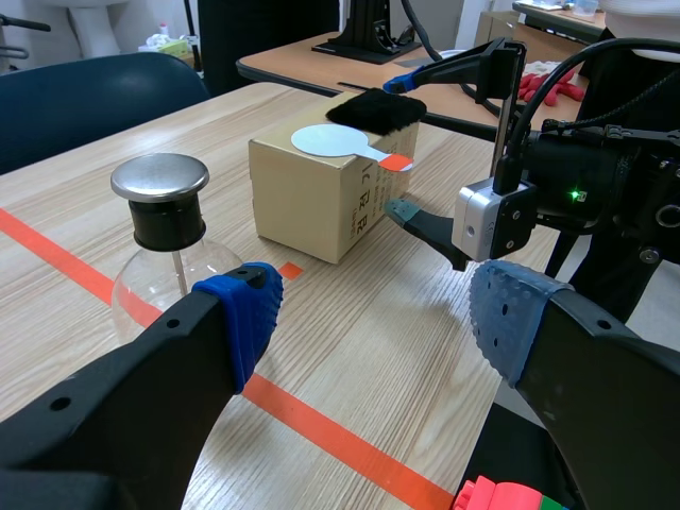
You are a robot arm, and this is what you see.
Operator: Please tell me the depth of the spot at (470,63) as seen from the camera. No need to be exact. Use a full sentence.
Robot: The camera's distance to the spot at (470,63) comes out to 10 inches.
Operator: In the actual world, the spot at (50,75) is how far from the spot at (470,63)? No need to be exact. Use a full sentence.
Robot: The distance separating the spot at (50,75) and the spot at (470,63) is roughly 24 inches.
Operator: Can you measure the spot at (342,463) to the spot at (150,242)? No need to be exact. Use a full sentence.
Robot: The actual distance between the spot at (342,463) and the spot at (150,242) is close to 7 inches.
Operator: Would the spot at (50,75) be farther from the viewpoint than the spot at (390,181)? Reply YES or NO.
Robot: YES
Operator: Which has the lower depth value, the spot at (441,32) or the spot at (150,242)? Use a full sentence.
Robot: In this photo, of the spot at (441,32) and the spot at (150,242), the one closer to the camera is the spot at (150,242).
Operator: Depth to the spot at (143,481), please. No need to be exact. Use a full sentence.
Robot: The camera's distance to the spot at (143,481) comes out to 3 inches.
